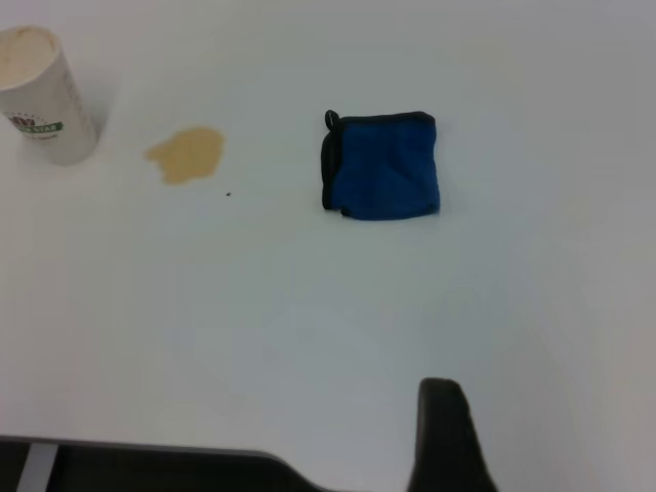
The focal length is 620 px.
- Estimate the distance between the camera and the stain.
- about 0.645 metres
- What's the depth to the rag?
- about 0.594 metres
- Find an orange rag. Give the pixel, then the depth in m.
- There isn't an orange rag in this view.
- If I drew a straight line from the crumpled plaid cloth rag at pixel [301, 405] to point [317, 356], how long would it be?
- There isn't a crumpled plaid cloth rag in this view.
